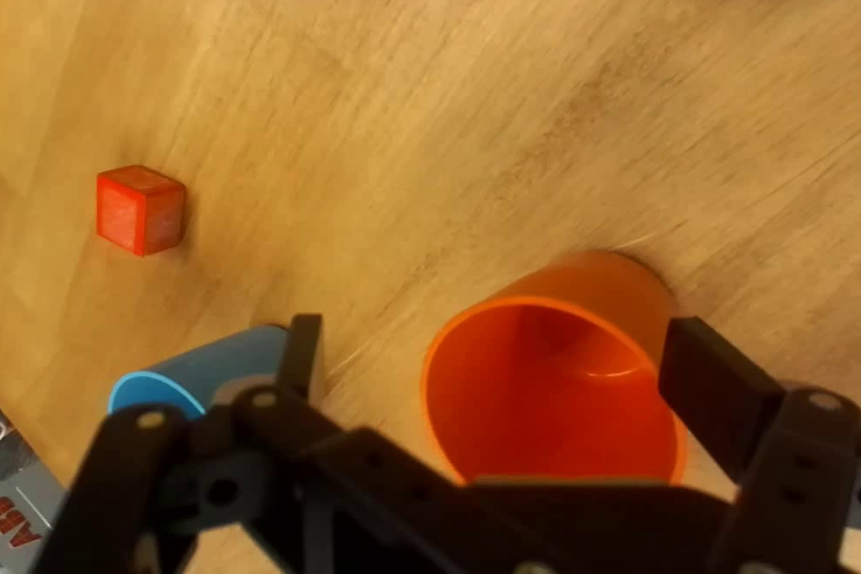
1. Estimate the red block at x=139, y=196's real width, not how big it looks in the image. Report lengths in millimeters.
44 millimeters.
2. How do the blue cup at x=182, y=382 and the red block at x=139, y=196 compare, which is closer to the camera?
The blue cup.
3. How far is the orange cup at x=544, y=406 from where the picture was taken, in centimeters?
24.5 centimeters.
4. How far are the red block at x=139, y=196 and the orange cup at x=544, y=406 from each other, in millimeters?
219 millimeters.
